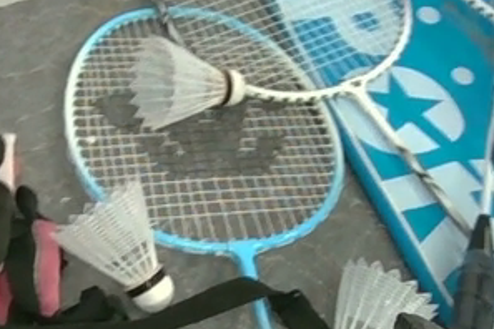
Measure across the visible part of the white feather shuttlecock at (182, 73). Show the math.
True span ~ 5.0 cm
Endpoints: (172, 43), (196, 113)
Span in pixels = sqrt((196 - 172)**2 + (113 - 43)**2) = 74 px
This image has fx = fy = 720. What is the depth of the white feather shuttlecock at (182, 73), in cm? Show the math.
Distance = focal length * true span / span in pixels = 720 * 5.0 / 74 = 48.6 cm
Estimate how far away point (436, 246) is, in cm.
49.4
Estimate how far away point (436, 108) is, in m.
0.564
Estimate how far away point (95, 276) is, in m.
0.460
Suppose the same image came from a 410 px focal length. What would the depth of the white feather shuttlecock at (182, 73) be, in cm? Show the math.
Distance = focal length * true span / span in pixels = 410 * 5.0 / 74 = 27.7 cm
